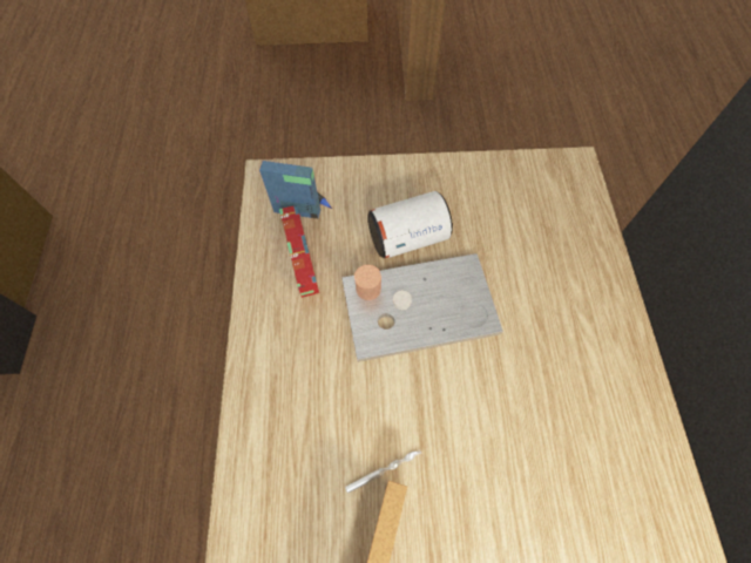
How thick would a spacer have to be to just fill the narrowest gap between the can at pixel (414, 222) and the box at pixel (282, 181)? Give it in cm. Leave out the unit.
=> 8.1
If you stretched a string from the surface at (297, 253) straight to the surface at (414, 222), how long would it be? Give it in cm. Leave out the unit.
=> 17.3
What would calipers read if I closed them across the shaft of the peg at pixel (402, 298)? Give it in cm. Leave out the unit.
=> 2.6
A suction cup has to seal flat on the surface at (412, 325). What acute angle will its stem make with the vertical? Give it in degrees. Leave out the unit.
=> 0
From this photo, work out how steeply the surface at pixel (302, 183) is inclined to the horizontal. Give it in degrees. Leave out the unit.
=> 90
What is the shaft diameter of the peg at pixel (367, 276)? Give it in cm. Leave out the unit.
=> 3.7
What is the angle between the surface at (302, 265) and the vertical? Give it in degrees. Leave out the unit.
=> 90
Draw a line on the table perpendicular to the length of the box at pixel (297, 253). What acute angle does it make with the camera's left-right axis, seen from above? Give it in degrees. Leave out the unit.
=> 15
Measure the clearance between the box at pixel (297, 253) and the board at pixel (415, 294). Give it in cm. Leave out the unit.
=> 3.6
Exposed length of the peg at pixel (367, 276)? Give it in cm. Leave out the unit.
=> 3.8
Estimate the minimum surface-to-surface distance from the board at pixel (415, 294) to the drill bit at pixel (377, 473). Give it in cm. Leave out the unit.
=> 12.6
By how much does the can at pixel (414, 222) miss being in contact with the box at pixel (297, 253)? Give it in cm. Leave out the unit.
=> 9.6
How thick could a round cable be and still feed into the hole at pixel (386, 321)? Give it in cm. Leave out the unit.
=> 2.4
